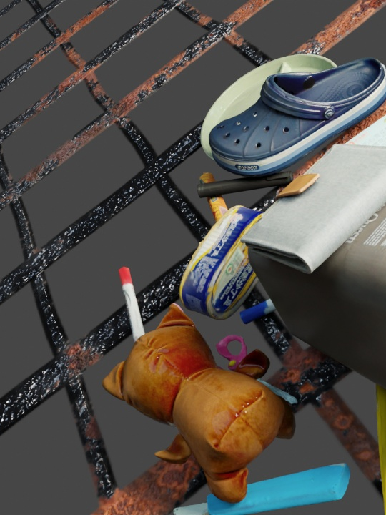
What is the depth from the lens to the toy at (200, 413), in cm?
65.9
